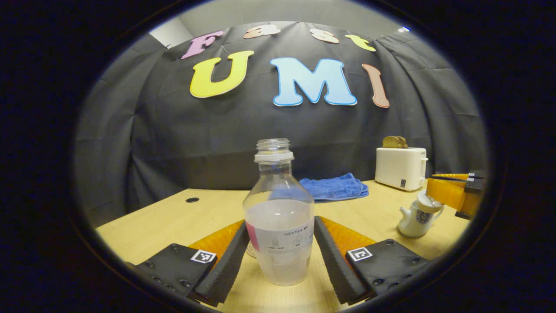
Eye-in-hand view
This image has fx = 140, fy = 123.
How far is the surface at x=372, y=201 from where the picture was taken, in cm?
35.2 cm
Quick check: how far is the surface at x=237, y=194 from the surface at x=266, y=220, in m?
0.493 m
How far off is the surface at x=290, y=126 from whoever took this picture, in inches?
21.4 in
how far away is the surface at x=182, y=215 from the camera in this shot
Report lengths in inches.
13.0 in
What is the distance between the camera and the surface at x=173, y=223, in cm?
27.0 cm
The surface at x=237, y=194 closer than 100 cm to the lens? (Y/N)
Y
